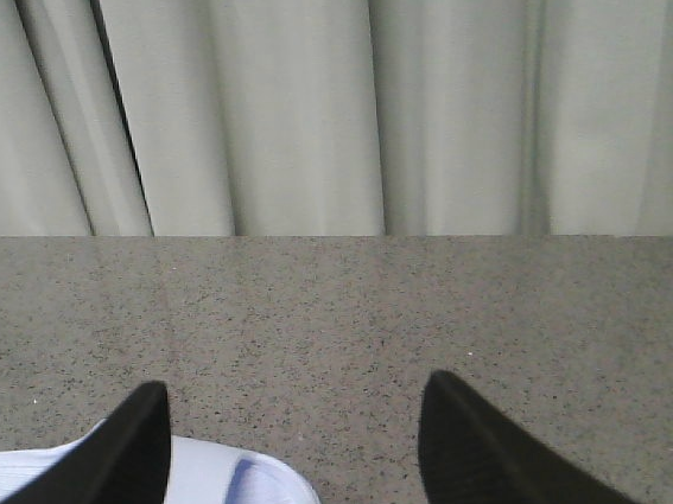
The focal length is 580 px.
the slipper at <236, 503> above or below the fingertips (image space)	below
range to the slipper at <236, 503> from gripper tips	219 mm
